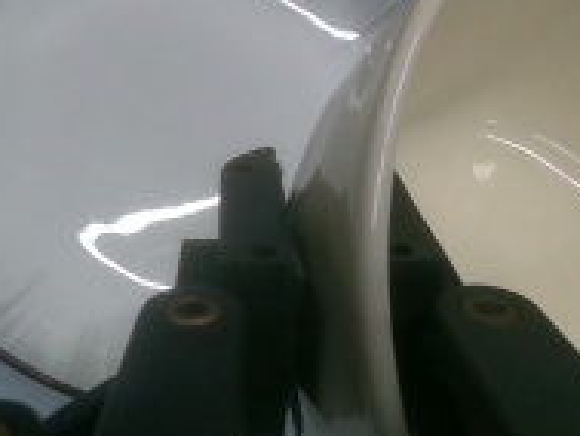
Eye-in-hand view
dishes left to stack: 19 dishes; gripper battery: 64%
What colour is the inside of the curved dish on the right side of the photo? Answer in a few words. Cream or pale beige.
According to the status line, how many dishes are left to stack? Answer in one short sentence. There are 19 dishes left to stack.
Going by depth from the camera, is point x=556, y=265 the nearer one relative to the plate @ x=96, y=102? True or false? True
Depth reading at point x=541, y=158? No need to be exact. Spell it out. One hundred forty millimetres
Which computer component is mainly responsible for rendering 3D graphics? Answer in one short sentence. The graphics processing unit, or GPU, is mainly responsible for rendering 3D graphics.
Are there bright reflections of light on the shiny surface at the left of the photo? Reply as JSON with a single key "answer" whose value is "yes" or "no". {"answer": "yes"}
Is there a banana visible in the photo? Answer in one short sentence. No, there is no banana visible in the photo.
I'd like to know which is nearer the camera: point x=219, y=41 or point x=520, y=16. Point x=520, y=16
